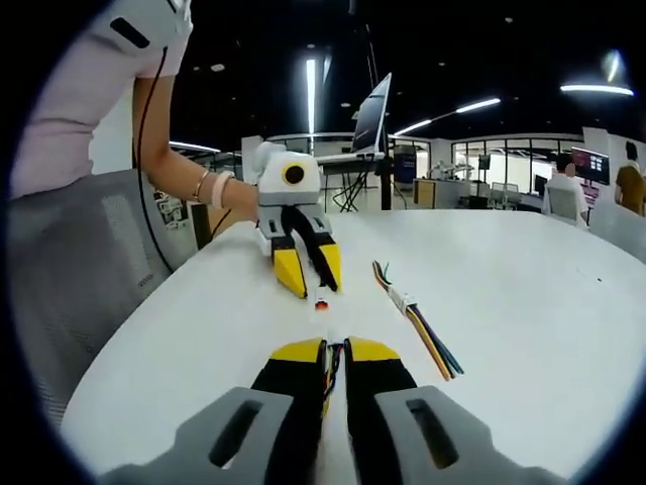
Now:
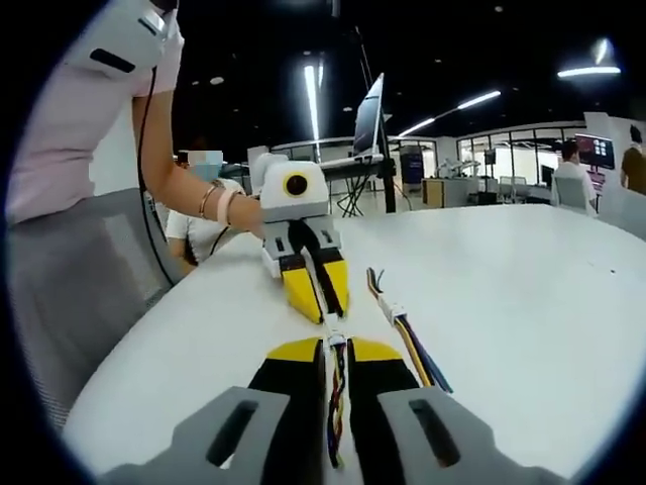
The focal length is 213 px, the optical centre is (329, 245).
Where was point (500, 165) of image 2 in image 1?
[493, 171]
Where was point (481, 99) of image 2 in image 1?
[481, 105]
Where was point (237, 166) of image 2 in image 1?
[230, 155]
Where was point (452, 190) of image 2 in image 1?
[443, 192]
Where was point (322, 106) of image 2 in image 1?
[320, 100]
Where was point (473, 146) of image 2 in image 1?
[468, 150]
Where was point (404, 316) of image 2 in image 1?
[415, 306]
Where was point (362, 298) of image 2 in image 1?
[372, 289]
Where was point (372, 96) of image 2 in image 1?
[378, 95]
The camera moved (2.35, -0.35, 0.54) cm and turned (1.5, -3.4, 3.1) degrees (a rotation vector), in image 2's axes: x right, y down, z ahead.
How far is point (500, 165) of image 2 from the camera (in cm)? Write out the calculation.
Same point in image 1: (493, 171)
Lens distortion: too large to triangulate
Estimated depth ≈ 395.6 cm
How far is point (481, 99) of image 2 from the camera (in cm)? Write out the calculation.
Same point in image 1: (481, 105)
Lens distortion: too large to triangulate
Estimated depth ≈ 281.3 cm
